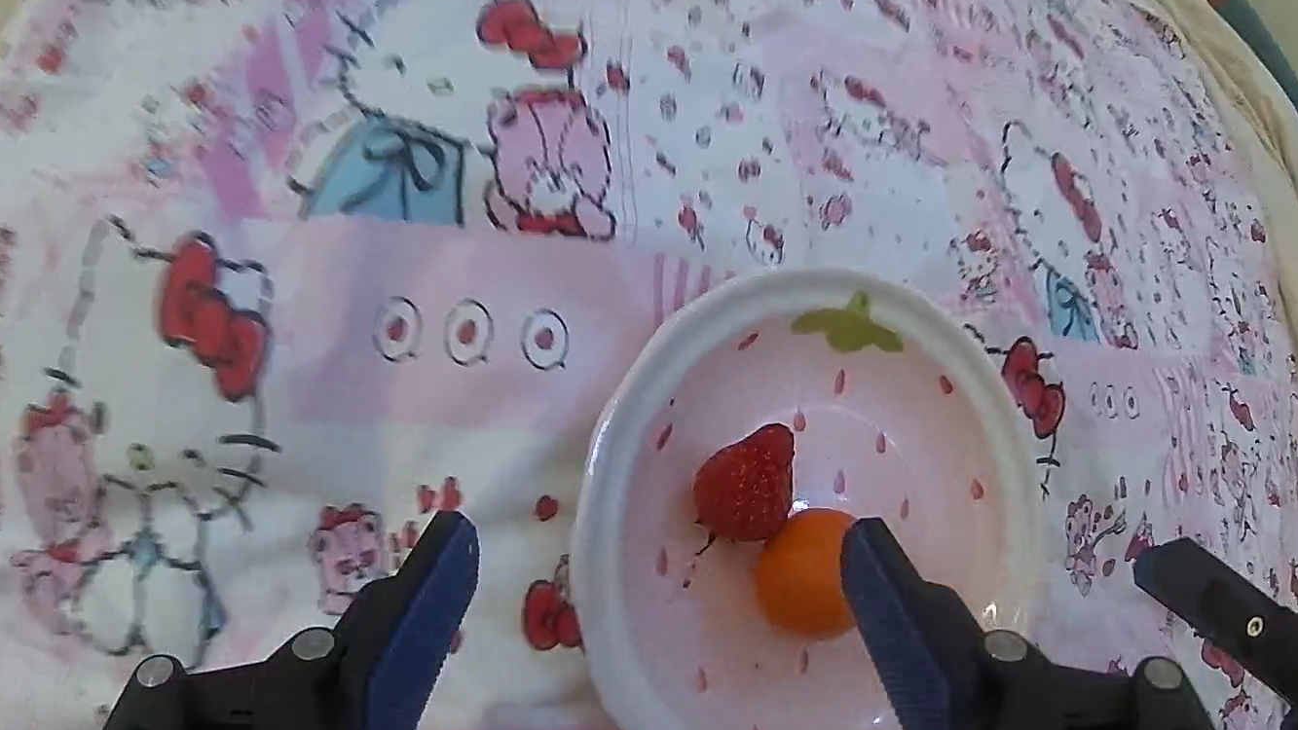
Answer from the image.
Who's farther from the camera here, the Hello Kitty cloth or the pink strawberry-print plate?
the pink strawberry-print plate

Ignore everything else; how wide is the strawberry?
about 0.030 m

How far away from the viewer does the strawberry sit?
about 0.175 m

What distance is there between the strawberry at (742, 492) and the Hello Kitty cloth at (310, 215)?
about 0.155 m

